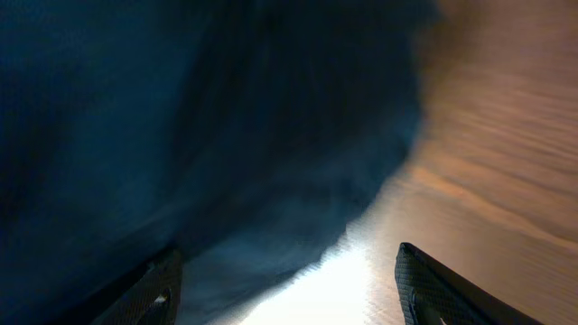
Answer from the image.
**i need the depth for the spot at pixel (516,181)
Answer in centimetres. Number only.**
26.4

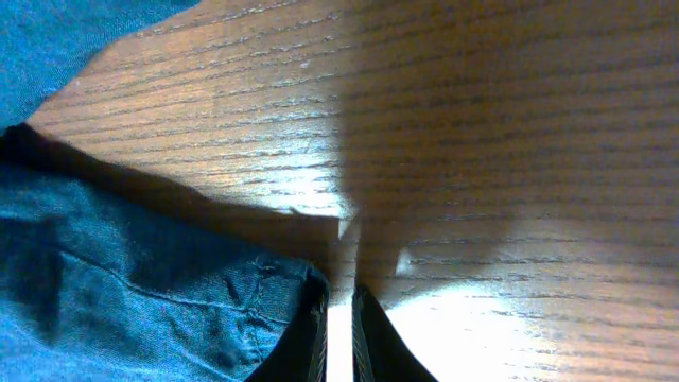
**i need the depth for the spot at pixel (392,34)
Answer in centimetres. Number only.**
6.8

